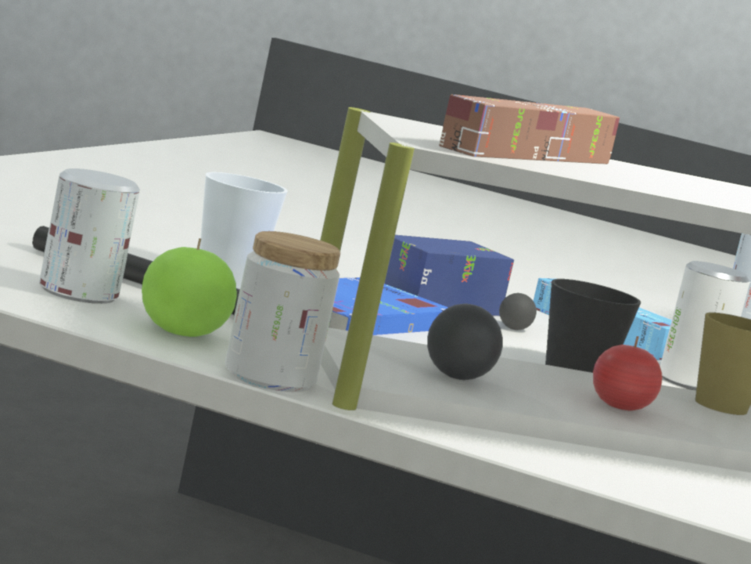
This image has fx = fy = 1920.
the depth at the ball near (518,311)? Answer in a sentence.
From the lens, the ball near (518,311) is about 201 cm away.

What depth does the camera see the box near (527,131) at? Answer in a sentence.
The distance between the lens and the box near (527,131) is 162 cm.

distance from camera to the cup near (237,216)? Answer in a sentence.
The cup near (237,216) sits 189 cm from the camera.

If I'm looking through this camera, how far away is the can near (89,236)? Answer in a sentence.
Judging by eye, the can near (89,236) is 172 cm from the camera.

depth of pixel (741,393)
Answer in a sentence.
From the viewpoint of this photo, pixel (741,393) is 178 cm away.

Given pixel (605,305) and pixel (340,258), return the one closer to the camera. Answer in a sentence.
Of the two, pixel (605,305) and pixel (340,258), the one nearest the camera is pixel (605,305).

